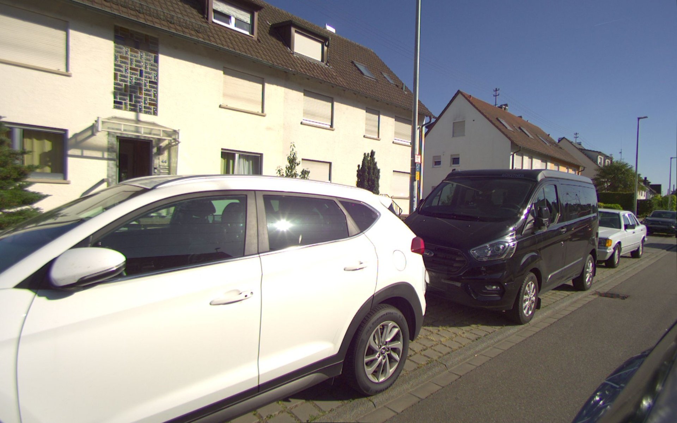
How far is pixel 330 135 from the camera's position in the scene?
48.7 feet

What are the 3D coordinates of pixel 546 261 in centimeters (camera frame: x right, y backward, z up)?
(287, -473, -70)

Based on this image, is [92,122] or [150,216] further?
[92,122]

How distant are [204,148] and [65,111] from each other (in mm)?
3642

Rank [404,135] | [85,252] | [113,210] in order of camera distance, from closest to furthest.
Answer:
[113,210]
[85,252]
[404,135]

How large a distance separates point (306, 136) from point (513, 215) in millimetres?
10480

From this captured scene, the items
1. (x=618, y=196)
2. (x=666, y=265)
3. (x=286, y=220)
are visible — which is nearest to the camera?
(x=286, y=220)

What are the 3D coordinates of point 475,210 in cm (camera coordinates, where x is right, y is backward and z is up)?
(203, -499, -4)

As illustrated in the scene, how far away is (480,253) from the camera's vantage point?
442cm

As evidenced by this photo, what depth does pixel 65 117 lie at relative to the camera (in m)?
9.09

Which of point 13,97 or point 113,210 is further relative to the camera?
point 13,97

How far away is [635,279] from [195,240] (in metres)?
9.05

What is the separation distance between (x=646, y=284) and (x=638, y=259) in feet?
12.8

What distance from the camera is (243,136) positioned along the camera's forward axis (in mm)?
12262

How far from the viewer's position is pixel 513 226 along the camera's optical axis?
445 centimetres

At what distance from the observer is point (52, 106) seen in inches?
350

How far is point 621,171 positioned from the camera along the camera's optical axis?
101 ft

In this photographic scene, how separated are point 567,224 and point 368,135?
1167 cm

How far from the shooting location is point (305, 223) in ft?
8.18

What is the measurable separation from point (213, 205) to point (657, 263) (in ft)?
40.4

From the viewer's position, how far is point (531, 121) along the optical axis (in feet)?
126

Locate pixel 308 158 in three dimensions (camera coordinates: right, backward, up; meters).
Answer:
(-1.03, -14.21, 1.94)

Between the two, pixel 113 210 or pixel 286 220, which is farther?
pixel 286 220
